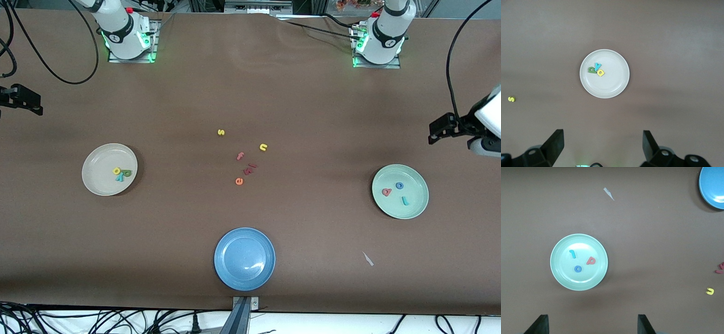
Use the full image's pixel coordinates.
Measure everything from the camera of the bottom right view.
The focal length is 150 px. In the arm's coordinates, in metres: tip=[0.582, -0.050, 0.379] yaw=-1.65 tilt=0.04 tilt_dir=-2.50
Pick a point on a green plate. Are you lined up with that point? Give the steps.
Green plate: at (563, 275)
Spot straight below the gripper: (597, 265)
Error right in the picture ≈ -0.120 m
Error up in the picture ≈ -0.031 m
Picture right, in the arm's axes = (cos(yaw), sin(yaw)) = (cos(-1.65), sin(-1.65)) = (-0.079, -0.997)
Picture up, in the arm's axes = (-sin(yaw), cos(yaw)) = (0.997, -0.079)
Move = error right × picture right + error up × picture up = -0.120 × (-0.079, -0.997) + (-0.031) × (0.997, -0.079) = (-0.021, 0.122) m
Target = tip + move = (0.582, -0.050) + (-0.021, 0.122) = (0.561, 0.072) m
Length of the move = √((-0.021)² + 0.122²) = 0.124 m
Lined up (within 0.02 m)? 0.124 ≥ 0.02, so no
